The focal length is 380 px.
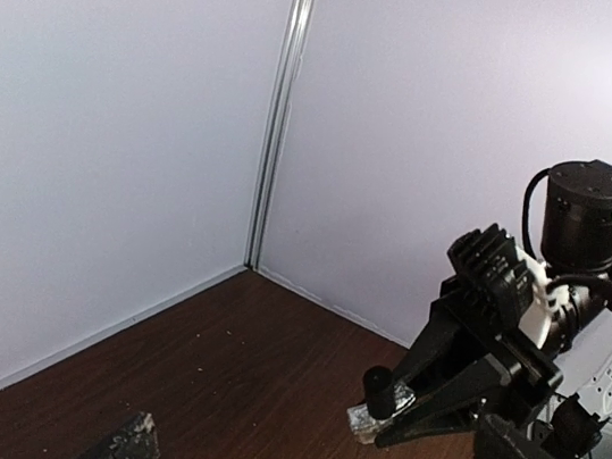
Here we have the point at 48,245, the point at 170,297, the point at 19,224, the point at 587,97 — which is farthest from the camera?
the point at 170,297

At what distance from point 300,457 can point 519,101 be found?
0.673m

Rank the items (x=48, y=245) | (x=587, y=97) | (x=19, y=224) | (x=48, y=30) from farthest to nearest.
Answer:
(x=587, y=97) → (x=48, y=245) → (x=19, y=224) → (x=48, y=30)

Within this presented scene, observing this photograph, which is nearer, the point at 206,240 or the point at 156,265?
the point at 156,265

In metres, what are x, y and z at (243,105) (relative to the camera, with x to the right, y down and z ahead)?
(-0.128, -0.255, 0.752)

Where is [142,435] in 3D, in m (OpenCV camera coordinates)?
(-0.043, 0.053, 0.083)

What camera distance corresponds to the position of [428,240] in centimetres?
72.6

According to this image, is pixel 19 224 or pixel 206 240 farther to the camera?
pixel 206 240

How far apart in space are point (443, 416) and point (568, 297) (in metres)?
0.115

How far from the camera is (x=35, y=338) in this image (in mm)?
487

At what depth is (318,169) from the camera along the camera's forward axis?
2.721 ft

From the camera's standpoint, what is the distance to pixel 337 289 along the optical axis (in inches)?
33.95

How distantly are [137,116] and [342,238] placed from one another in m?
0.487

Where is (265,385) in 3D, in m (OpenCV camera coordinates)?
(-0.067, 0.250, 0.578)

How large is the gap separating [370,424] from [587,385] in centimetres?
45.7

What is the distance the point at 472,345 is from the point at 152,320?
60.3 centimetres

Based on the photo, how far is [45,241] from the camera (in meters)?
0.472

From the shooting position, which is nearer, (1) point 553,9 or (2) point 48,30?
(2) point 48,30

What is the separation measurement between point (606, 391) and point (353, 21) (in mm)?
799

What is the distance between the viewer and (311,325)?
2.472ft

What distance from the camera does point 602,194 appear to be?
0.177 metres

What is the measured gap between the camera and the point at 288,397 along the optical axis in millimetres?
564

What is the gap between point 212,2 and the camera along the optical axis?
573 millimetres
